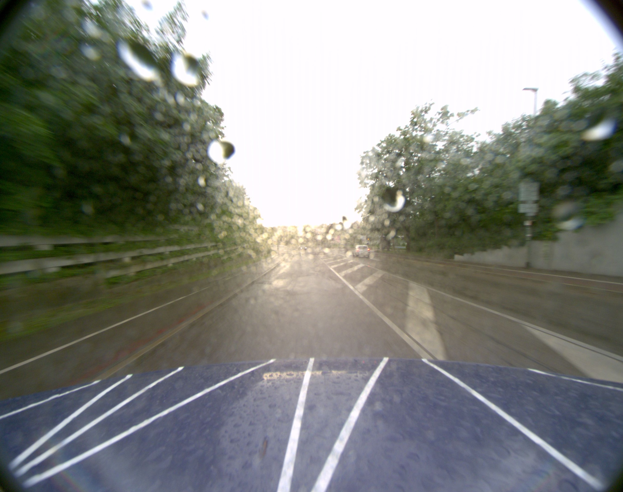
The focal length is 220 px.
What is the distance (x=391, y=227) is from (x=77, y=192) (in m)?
34.0

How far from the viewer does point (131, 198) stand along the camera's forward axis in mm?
10297

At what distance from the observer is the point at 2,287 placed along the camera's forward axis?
4737 mm

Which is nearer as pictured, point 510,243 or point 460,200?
point 510,243

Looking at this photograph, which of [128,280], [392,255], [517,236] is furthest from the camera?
[392,255]

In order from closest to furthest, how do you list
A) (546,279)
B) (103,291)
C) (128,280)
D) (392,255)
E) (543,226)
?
(103,291)
(128,280)
(546,279)
(543,226)
(392,255)

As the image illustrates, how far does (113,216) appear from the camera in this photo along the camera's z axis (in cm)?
891

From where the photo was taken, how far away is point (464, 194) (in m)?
13.4

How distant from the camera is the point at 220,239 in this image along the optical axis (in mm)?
17482

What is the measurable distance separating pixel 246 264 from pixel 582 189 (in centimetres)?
2147

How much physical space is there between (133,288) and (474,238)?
18.8 m

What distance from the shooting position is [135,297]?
7.54 m

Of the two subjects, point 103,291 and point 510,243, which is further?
point 510,243

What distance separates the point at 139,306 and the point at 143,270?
315 cm

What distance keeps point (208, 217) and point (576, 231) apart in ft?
65.5

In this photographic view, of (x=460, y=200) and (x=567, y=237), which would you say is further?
(x=460, y=200)

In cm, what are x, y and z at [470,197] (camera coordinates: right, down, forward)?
(966, -314, 1342)

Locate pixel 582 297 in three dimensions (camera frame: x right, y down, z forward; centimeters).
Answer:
(747, 137, 605)

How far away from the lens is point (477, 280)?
9500mm

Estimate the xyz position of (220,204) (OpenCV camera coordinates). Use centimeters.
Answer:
(-847, -403, 2002)

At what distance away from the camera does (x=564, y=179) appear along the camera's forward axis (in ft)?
33.5

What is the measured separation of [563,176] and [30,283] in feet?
64.6

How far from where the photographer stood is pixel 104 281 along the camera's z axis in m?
7.10
